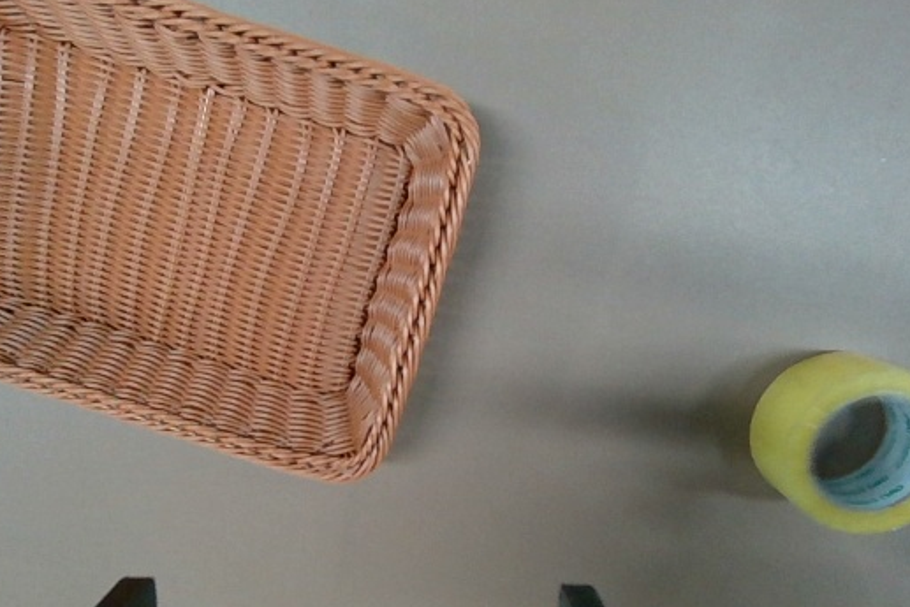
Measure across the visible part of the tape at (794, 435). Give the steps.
Physical size ≈ 11.4 cm
Opposite edges: (835, 527), (877, 360)
Size in pixels = √((877 − 835)² + (527 − 360)²) = 172 px
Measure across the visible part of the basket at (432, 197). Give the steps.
Physical size ≈ 24.7 cm
Opposite edges: (70, 400), (195, 4)
Size in pixels = √((195 − 70)² + (400 − 4)²) = 415 px
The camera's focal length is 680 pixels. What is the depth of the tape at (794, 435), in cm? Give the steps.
Depth = focal length × physical size / size in pixels = 680 × 11.4 / 172 = 45.1 cm
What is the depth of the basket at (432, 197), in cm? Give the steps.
Depth = focal length × physical size / size in pixels = 680 × 24.7 / 415 = 40.5 cm
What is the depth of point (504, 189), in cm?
44.1
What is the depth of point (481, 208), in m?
0.445
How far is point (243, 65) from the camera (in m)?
0.398
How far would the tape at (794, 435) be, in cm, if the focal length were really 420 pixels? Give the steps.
Depth = focal length × physical size / size in pixels = 420 × 11.4 / 172 = 27.8 cm
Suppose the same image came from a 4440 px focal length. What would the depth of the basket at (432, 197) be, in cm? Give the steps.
Depth = focal length × physical size / size in pixels = 4440 × 24.7 / 415 = 264.3 cm
